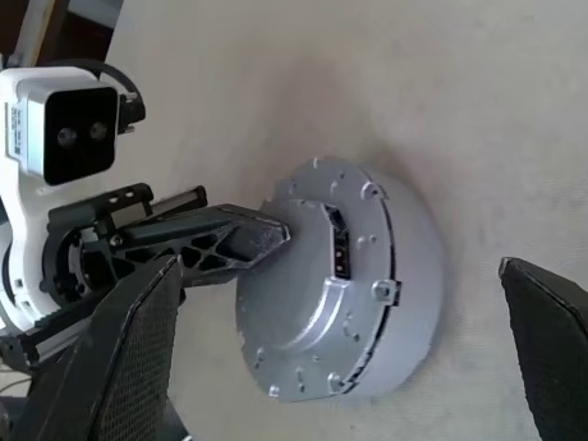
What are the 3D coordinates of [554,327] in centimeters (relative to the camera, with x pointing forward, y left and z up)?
(8.4, -4.3, -1.8)

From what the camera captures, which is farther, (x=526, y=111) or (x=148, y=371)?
(x=526, y=111)

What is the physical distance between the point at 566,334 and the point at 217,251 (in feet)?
0.414

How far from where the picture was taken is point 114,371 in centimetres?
6.8

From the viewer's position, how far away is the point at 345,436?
215 mm

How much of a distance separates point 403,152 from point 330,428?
0.124 metres

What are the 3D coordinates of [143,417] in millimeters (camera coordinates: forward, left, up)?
(75, 22, -29)

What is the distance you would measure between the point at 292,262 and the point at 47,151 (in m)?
0.103

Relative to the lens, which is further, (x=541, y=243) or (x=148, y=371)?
(x=541, y=243)

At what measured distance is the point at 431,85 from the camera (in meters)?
0.209

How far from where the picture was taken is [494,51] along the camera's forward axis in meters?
0.188

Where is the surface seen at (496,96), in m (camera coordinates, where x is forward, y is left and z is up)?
(0.183, -0.074, 0.046)

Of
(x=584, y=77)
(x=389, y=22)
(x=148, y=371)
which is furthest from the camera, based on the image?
(x=389, y=22)

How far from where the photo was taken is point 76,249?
0.660ft

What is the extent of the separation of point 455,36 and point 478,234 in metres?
0.084

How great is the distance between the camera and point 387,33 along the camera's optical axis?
0.240m

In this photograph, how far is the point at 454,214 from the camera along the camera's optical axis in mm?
188

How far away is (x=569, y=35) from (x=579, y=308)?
0.124 m

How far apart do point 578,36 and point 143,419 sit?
172 millimetres

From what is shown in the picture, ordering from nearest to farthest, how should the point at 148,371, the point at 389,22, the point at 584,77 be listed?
the point at 148,371
the point at 584,77
the point at 389,22

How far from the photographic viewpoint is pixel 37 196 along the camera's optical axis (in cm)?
20.2

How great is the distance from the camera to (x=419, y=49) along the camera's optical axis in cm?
22.0
